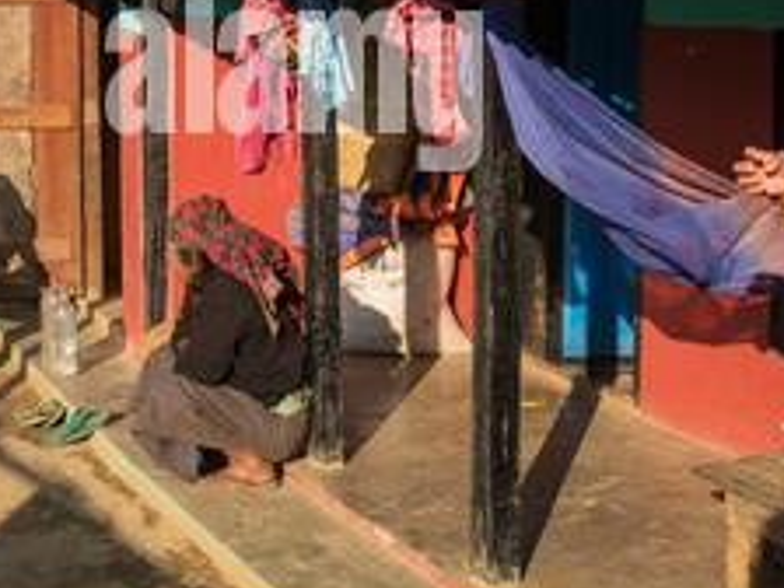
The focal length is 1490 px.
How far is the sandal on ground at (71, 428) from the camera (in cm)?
809.4
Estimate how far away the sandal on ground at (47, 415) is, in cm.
845.3
